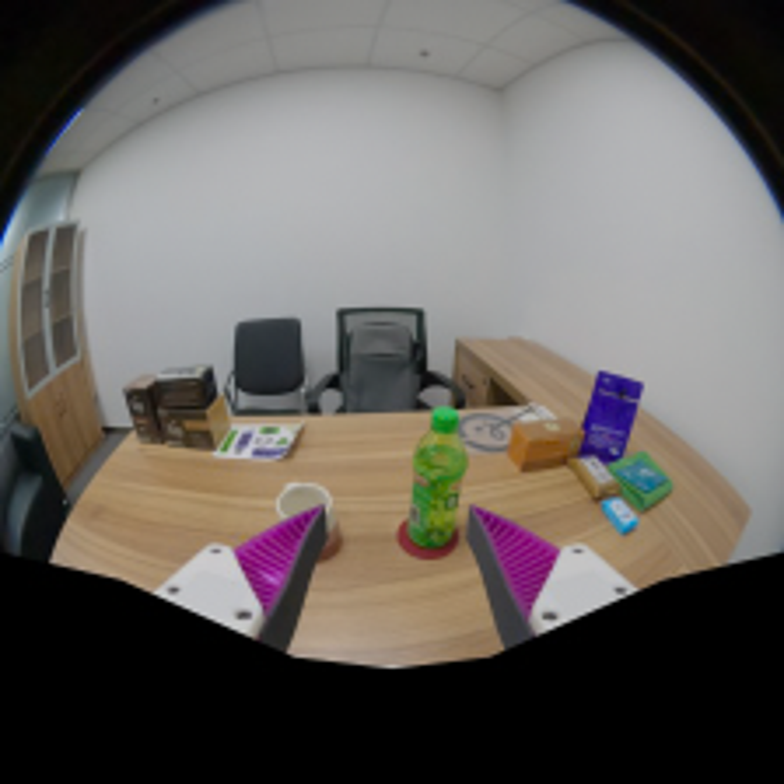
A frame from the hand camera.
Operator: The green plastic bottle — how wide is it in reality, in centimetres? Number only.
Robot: 5.3
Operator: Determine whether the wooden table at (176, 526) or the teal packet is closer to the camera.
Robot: wooden table
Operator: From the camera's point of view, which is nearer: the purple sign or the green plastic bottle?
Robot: green plastic bottle
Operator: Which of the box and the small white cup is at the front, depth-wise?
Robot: small white cup
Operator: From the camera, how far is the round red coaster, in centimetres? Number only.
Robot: 38.0
